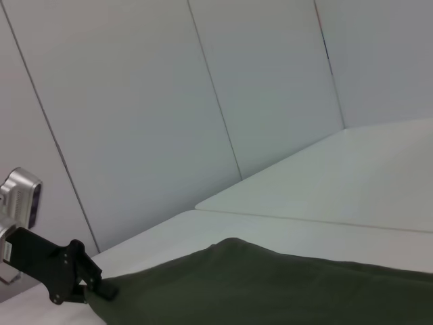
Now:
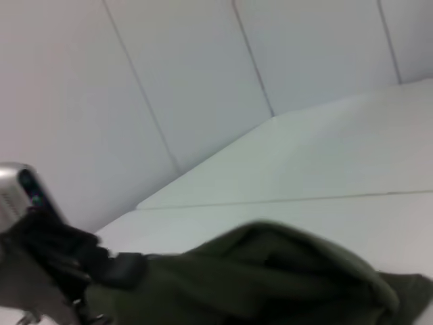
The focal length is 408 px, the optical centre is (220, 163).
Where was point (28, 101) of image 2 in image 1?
[105, 92]
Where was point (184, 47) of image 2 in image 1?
[260, 50]
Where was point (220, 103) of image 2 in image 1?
[290, 110]
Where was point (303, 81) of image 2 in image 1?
[383, 95]
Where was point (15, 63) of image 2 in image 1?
[97, 55]
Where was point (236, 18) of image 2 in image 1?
[317, 23]
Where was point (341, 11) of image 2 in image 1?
out of view
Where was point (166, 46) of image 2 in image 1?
[243, 47]
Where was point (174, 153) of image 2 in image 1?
[238, 156]
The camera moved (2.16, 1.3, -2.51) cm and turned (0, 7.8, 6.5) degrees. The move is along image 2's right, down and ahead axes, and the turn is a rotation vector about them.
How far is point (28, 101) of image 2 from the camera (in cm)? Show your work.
Same point in image 1: (105, 92)
Lens distortion: small
Corrected for the turn = (105, 92) rotated by (0, -7.8, -6.5) degrees = (34, 106)
Shift in x = 34 - 28 = 6 px, too small to triangulate
Depth ~ 87.1 cm
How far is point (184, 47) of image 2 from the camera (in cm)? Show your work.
Same point in image 1: (260, 50)
Lens distortion: small
Corrected for the turn = (260, 50) rotated by (0, -7.8, -6.5) degrees = (191, 50)
Shift in x = 191 - 184 = 7 px, too small to triangulate
Depth ~ 114.0 cm
